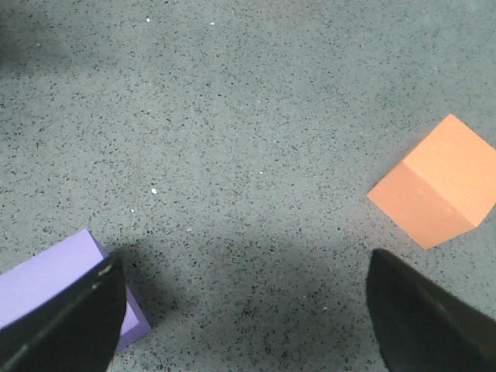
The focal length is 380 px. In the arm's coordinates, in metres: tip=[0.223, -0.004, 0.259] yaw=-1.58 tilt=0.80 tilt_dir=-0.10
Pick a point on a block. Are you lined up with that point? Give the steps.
Block: pixel (35, 280)
Spot straight below the gripper: (235, 323)
Gap right in the picture ≈ -0.104 m
Gap up in the picture ≈ 0.016 m
Picture right, in the arm's axes = (cos(yaw), sin(yaw)) = (cos(-1.58), sin(-1.58)) = (-0.009, -1.000)
Picture up, in the arm's axes = (-sin(yaw), cos(yaw)) = (1.000, -0.009)
Move = gap right · picture right + gap up · picture up = -0.104 · (-0.009, -1.000) + 0.016 · (1.000, -0.009) = (0.017, 0.104) m
New position = tip + move = (0.223, -0.004) + (0.017, 0.104) = (0.240, 0.100) m
Length of the move = √(0.017² + 0.104²) = 0.105 m
Lined up (within 0.02 m)? 0.105 ≥ 0.02, so no
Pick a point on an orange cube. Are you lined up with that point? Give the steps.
Orange cube: pixel (438, 194)
Spot straight below the gripper: (235, 323)
Gap right in the picture ≈ 0.128 m
Gap up in the picture ≈ 0.072 m
Picture right, in the arm's axes = (cos(yaw), sin(yaw)) = (cos(-1.58), sin(-1.58)) = (-0.009, -1.000)
Picture up, in the arm's axes = (-sin(yaw), cos(yaw)) = (1.000, -0.009)
Move = gap right · picture right + gap up · picture up = 0.128 · (-0.009, -1.000) + 0.072 · (1.000, -0.009) = (0.071, -0.129) m
New position = tip + move = (0.223, -0.004) + (0.071, -0.129) = (0.294, -0.133) m
Length of the move = √(0.071² + (-0.129)²) = 0.147 m
Lined up (within 0.02 m)? 0.147 ≥ 0.02, so no
